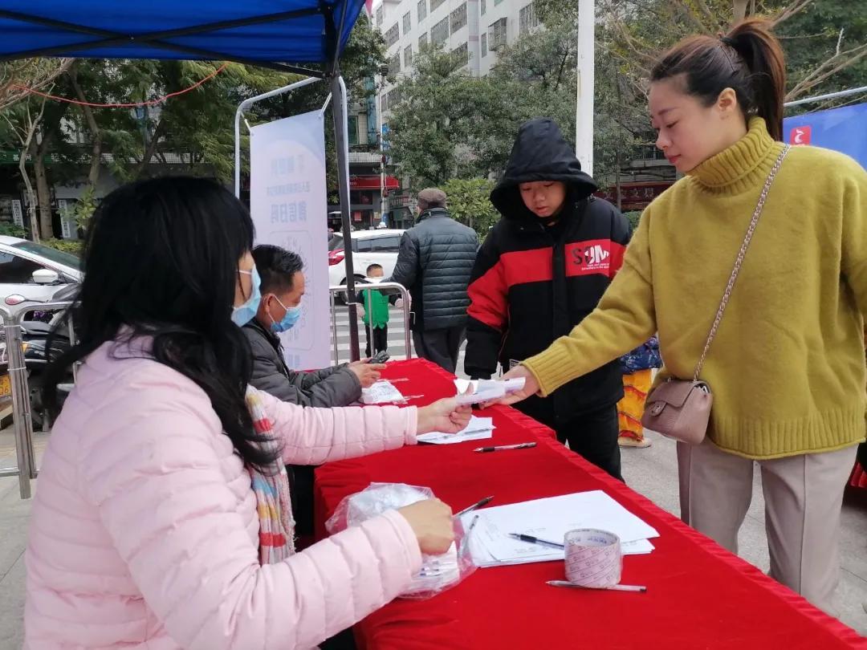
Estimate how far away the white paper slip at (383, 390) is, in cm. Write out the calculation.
Opposite edges: (361, 400), (404, 398)
Real span across the line of sight ≈ 17.5 cm
Span in the image = √((404 − 361)² + (400 − 398)²) = 43 px
Focal length ≈ 670 px
Distance = focal length × real span / span in the image = 670 × 17.5 / 43 = 272.7 cm
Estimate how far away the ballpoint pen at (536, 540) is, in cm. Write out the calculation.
Opposite edges: (509, 534), (564, 547)
Real span across the line of sight ≈ 11.2 cm
Span in the image = √((564 − 509)² + (547 − 534)²) = 57 px
Distance = focal length × real span / span in the image = 670 × 11.2 / 57 = 131.6 cm
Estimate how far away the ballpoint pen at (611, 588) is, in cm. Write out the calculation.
Opposite edges: (546, 582), (647, 589)
Real span across the line of sight ≈ 17.4 cm
Span in the image = √((647 − 546)² + (589 − 582)²) = 101 px
Distance = focal length × real span / span in the image = 670 × 17.4 / 101 = 115.4 cm
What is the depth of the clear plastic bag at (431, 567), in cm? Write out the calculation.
Opposite edges: (354, 493), (458, 583)
Real span across the line of sight ≈ 29.3 cm
Span in the image = √((458 − 354)² + (583 − 493)²) = 138 px
Distance = focal length × real span / span in the image = 670 × 29.3 / 138 = 142.3 cm
